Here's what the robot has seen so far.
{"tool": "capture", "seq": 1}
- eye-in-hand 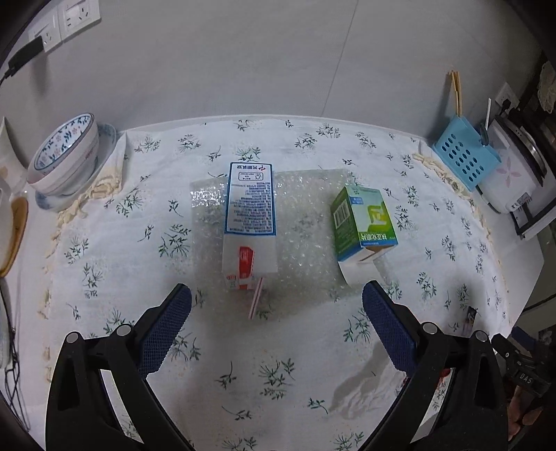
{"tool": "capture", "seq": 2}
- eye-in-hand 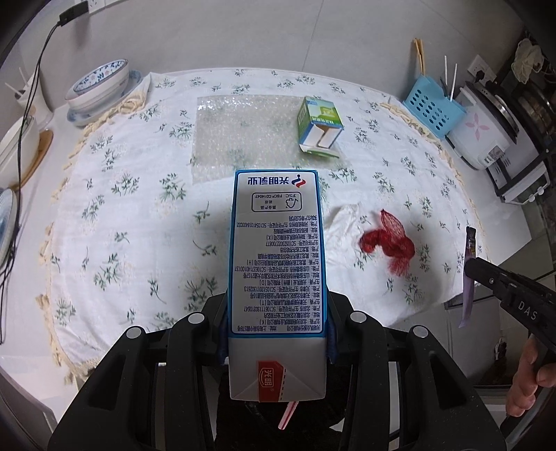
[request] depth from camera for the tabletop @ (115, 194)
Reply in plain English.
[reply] I'd say 233 millimeters.
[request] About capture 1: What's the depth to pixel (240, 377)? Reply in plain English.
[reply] Looks like 171 millimeters.
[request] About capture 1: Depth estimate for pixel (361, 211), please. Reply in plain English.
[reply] Approximately 213 millimeters.
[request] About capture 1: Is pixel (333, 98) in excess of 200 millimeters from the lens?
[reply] Yes
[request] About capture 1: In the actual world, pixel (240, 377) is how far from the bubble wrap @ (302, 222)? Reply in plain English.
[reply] Roughly 190 millimeters.
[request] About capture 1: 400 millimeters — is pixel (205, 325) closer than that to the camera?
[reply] Yes
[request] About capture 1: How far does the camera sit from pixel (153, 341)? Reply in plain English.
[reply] 66 millimeters from the camera.
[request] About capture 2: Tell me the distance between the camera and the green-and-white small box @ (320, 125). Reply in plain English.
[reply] About 266 millimeters.
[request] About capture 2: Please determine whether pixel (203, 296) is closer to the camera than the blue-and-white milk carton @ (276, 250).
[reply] No
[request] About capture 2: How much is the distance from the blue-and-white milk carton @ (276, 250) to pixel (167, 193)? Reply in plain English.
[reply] My estimate is 216 millimeters.
